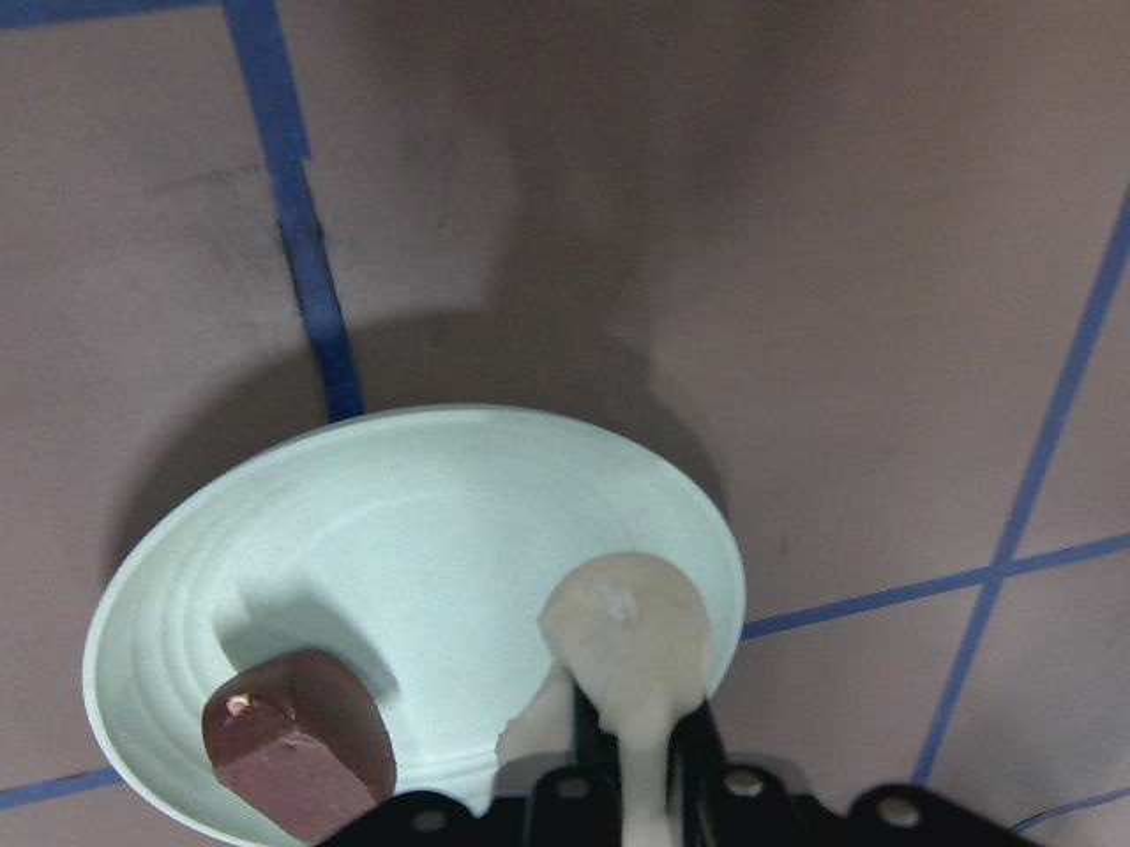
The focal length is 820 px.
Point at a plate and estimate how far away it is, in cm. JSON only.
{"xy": [401, 542], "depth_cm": 24.6}
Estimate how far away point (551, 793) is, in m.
0.112
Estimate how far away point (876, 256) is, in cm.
23.4
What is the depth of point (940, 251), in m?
0.238
